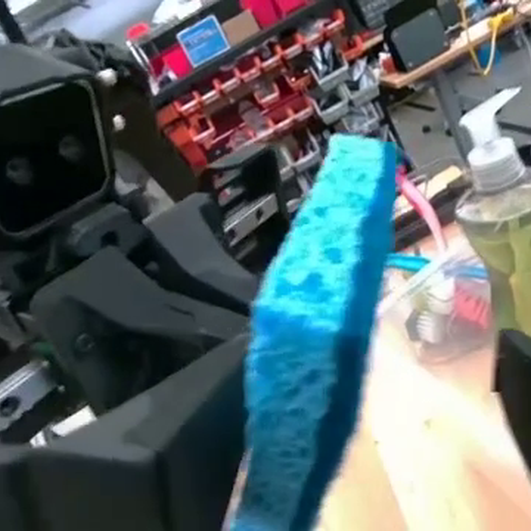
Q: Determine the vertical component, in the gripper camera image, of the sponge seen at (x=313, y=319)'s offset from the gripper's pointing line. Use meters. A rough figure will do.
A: up: 0.03m
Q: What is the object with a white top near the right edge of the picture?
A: It is a clear pump bottle with green liquid in it.
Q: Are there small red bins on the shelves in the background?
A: Yes, there are.
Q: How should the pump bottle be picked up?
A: Grip its body upright, without pressing the pump.
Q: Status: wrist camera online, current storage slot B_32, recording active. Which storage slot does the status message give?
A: B_32
